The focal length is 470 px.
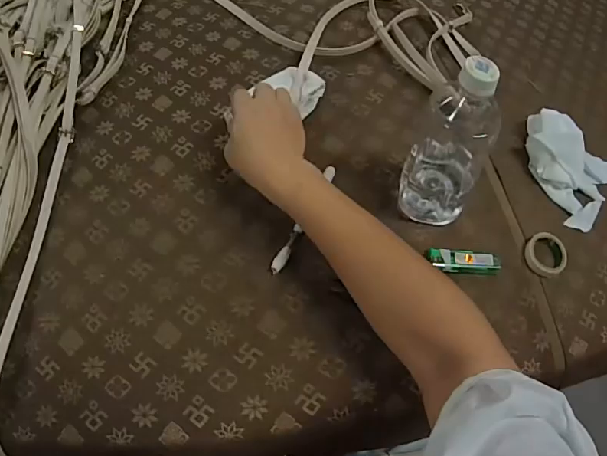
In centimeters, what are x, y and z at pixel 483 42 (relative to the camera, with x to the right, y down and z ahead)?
(27.6, -26.5, 62.3)

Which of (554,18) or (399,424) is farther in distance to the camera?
(554,18)

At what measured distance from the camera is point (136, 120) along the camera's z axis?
520 mm

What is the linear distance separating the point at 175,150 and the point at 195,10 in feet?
0.839

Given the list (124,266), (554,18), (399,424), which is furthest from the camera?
(554,18)

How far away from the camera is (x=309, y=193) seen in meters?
0.386

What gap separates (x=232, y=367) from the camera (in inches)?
15.54

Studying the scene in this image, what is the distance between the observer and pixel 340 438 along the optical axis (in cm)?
37.2

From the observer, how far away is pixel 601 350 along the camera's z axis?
41.0 cm

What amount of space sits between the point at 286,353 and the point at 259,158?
0.172 m

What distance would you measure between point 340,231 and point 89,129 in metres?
0.338

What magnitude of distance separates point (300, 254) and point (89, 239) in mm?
214

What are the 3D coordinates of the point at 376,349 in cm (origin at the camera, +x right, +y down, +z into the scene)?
(6.6, 10.8, 40.7)

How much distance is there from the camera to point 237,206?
1.542ft

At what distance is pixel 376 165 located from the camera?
50.2cm

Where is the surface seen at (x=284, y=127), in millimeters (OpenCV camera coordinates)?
(-17, -91, 420)

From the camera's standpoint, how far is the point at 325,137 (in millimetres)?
515

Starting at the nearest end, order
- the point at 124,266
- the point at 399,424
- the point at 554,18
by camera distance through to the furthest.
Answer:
the point at 399,424 → the point at 124,266 → the point at 554,18

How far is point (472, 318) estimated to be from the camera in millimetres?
302

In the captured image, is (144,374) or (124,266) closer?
(144,374)

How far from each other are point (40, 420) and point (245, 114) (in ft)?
1.122

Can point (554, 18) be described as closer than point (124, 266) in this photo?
No

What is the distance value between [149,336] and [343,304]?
0.179 meters
